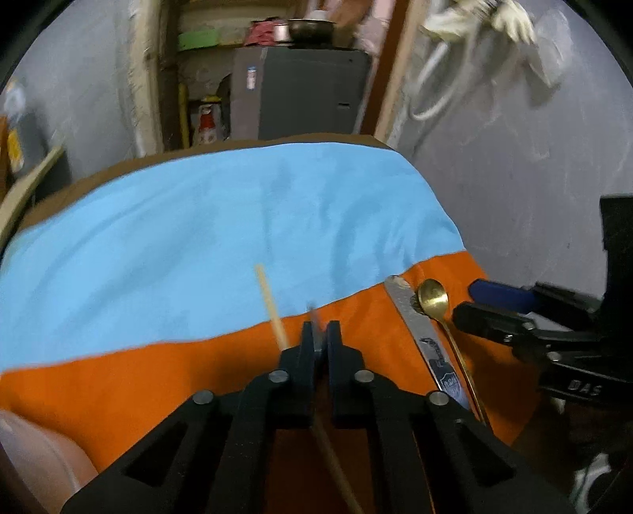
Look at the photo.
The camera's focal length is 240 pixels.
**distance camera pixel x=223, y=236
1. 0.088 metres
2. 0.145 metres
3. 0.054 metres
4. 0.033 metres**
2

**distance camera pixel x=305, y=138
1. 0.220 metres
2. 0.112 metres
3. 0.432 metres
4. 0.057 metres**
1

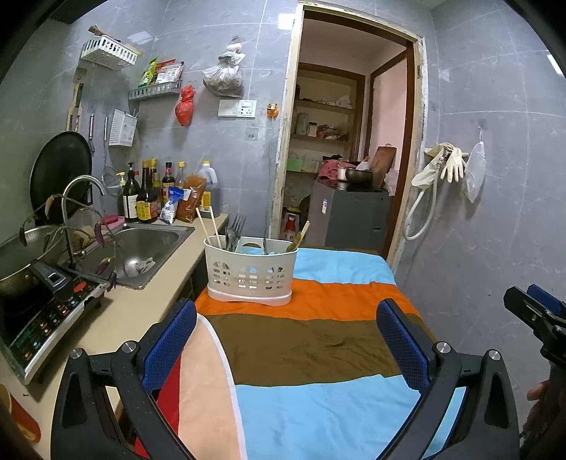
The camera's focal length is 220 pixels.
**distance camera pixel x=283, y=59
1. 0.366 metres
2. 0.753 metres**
2

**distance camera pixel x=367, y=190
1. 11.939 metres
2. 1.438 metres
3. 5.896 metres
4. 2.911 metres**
2

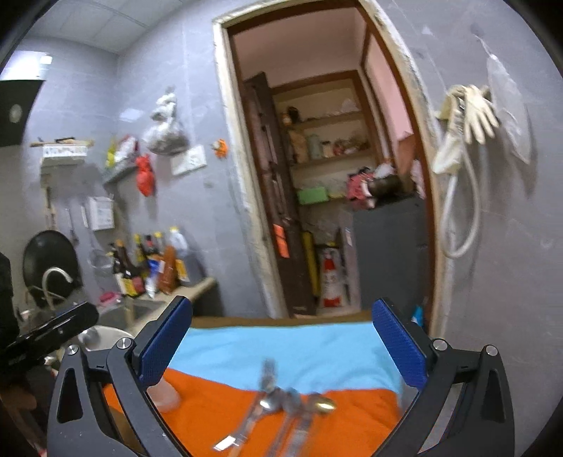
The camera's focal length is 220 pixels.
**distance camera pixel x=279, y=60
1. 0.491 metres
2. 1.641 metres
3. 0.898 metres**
2

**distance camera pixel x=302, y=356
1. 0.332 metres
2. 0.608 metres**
1

